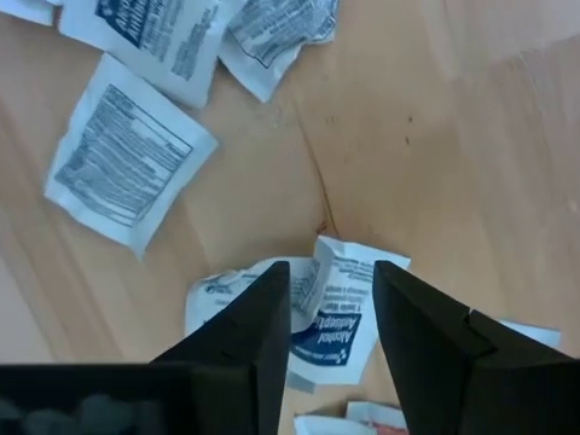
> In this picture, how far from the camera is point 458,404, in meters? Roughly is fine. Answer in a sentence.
The z-distance from the camera to point 458,404 is 0.06 m.
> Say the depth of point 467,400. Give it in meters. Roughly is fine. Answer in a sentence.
Looking through the camera, point 467,400 is about 0.06 m away.
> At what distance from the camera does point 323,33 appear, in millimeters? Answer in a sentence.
The distance between the lens and point 323,33 is 112 mm.
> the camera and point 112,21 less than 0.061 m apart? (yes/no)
no
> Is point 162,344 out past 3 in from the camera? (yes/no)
yes
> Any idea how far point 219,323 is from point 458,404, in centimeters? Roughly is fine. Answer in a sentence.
In the real scene, point 219,323 and point 458,404 are separated by 4 cm, point to point.
